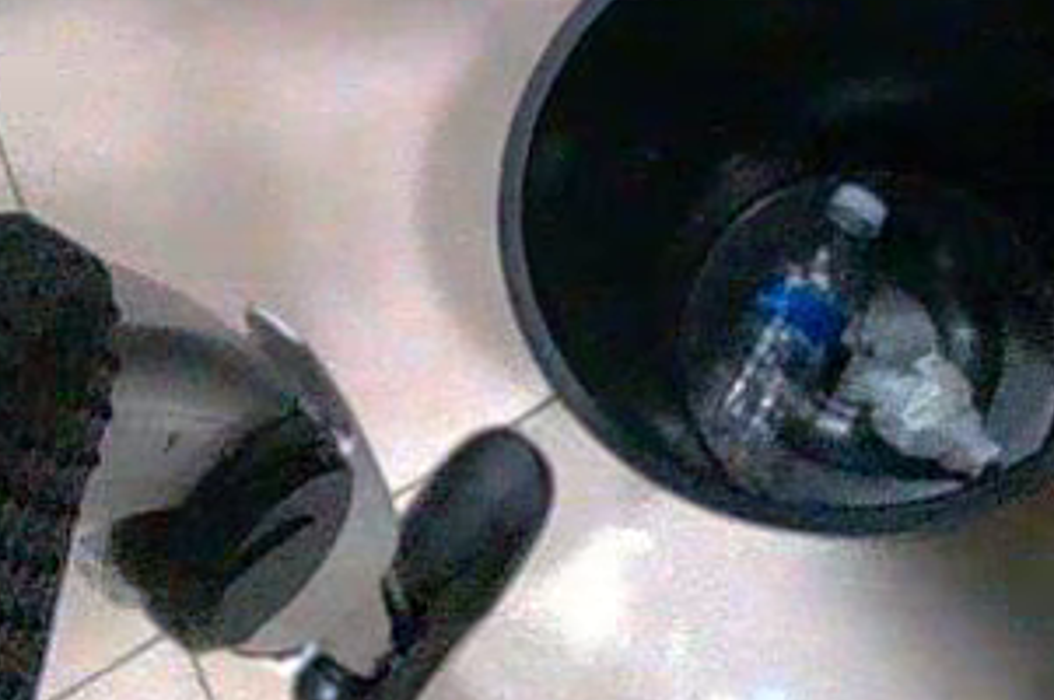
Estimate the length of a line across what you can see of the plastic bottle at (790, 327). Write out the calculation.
Real span: about 4.1 cm
Endpoints: (753, 308), (834, 351)
Span in pixels = sqrt((834 - 753)^2 + (351 - 308)^2) = 92 px
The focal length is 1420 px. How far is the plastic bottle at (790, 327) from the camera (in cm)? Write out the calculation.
Distance = focal length * real span / span in pixels = 1420 * 4.1 / 92 = 63.3 cm
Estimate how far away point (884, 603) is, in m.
0.652
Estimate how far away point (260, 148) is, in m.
0.816
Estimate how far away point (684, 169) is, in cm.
65.5
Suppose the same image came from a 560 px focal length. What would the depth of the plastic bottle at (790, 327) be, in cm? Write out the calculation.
Distance = focal length * real span / span in pixels = 560 * 4.1 / 92 = 25.0 cm
